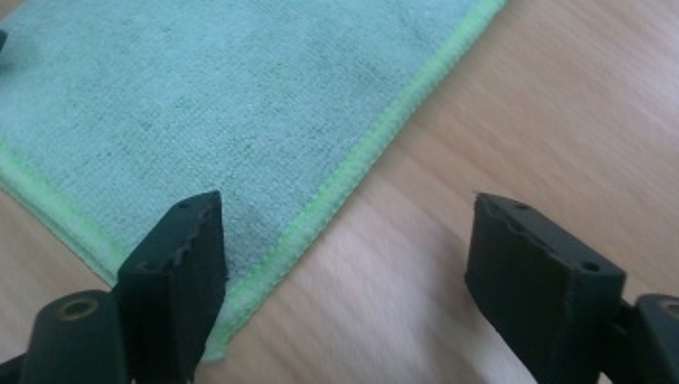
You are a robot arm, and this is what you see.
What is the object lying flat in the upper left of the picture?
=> It is a cloth with a stitched border.
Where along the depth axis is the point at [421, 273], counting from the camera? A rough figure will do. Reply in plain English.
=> About 11 cm from the camera.
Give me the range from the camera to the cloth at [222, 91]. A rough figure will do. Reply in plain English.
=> Approximately 11 cm.
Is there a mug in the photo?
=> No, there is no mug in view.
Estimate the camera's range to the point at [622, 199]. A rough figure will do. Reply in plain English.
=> Close to 12 cm.
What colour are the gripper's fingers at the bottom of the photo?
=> Black
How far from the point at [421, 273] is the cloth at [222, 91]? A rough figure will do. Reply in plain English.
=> Straight line: 7 cm.
